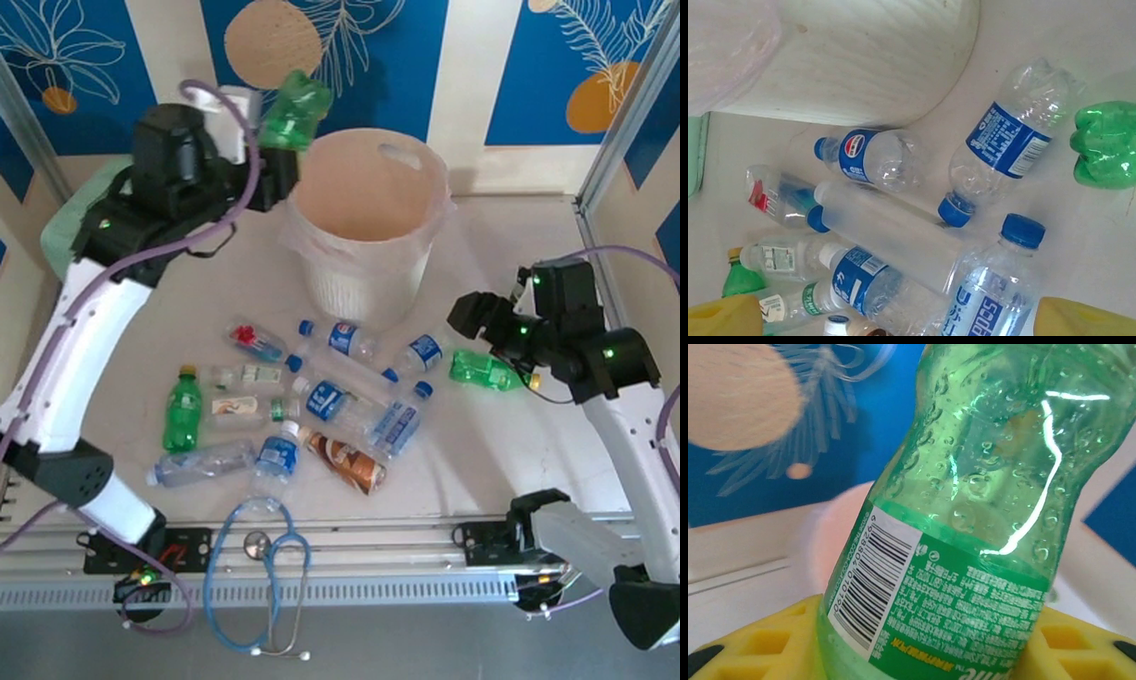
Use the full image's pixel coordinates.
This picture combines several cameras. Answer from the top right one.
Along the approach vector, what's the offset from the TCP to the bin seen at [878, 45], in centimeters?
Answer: 20.9 centimeters
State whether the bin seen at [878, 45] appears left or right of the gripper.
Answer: left
